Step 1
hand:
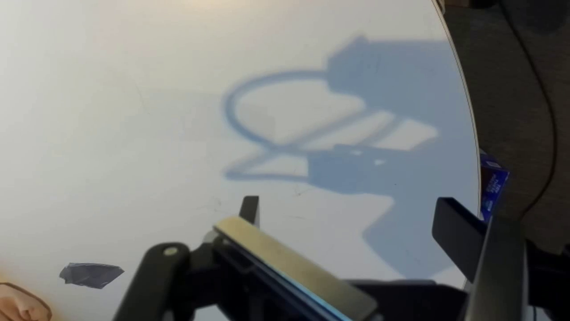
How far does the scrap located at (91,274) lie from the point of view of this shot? 14.5 in.
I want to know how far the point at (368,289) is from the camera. Looks like 3.5 in.
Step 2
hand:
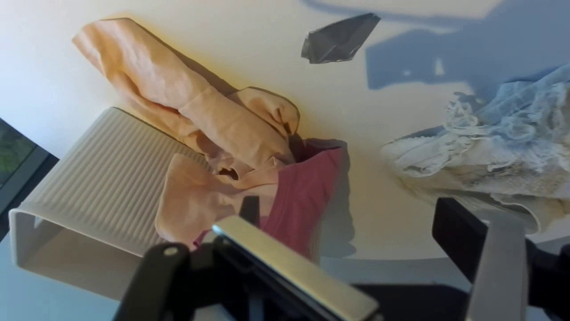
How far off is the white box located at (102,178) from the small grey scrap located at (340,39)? They're about 11.6 in apart.
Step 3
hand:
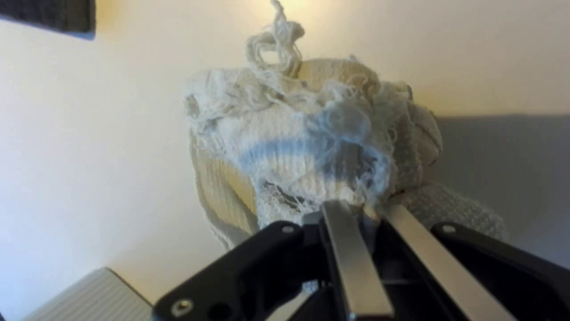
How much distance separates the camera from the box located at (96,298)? Maybe 12.8 in.
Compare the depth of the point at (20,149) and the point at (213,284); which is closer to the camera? That's the point at (213,284).
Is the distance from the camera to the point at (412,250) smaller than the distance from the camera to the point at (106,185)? Yes.
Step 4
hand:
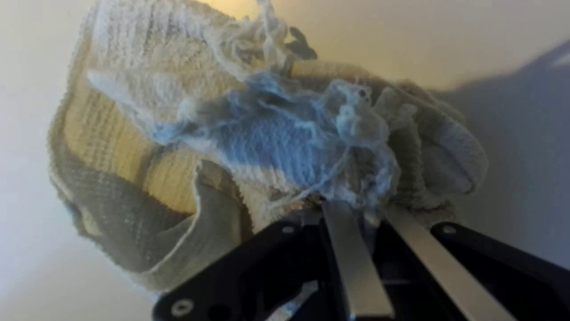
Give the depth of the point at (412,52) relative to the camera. The camera is 6.2 in from the point at (412,52).
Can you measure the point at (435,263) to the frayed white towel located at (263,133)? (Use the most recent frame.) About 3.0 in, straight-line.
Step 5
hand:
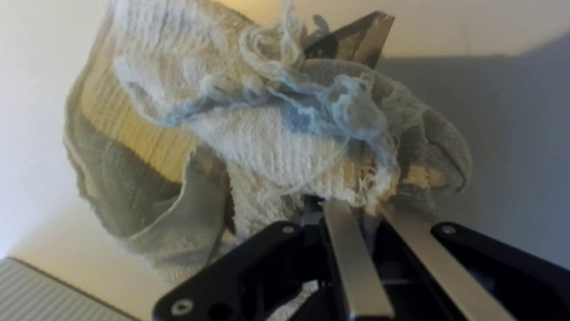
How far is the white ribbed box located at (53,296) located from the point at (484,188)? Around 12.8 in, point to point.
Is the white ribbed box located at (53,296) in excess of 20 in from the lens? No.
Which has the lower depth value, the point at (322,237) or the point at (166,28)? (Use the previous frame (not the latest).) The point at (322,237) is closest.
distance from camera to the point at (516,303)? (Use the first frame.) Roughly 3.1 in.
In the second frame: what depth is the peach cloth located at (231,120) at It's roughly 12.9 in from the lens.
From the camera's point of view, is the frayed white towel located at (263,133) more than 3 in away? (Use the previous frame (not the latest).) Yes.
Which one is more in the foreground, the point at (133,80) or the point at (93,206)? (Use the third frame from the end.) The nearer one is the point at (133,80).
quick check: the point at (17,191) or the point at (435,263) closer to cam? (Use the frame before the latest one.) It's the point at (435,263).
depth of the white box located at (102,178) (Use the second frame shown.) The depth is 14.4 in.
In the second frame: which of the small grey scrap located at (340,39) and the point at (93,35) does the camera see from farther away Looks like the point at (93,35).
